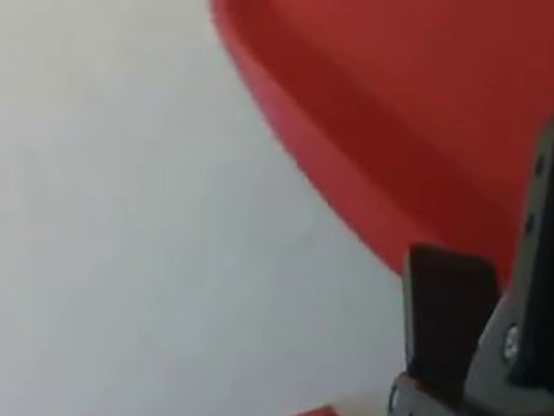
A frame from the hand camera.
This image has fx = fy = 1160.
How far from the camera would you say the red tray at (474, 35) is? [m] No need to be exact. Seen from the camera, the red tray at (474, 35) lies at a depth of 0.38 m.
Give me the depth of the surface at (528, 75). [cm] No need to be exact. The camera sees the surface at (528, 75) at a depth of 39 cm.
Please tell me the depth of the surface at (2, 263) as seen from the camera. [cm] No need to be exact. The surface at (2, 263) sits 48 cm from the camera.
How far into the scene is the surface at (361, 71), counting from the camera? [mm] The surface at (361, 71) has a depth from the camera of 397 mm.
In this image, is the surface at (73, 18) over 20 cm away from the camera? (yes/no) Yes.
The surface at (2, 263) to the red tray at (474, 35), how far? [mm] In the real scene, the surface at (2, 263) and the red tray at (474, 35) are separated by 218 mm, point to point.
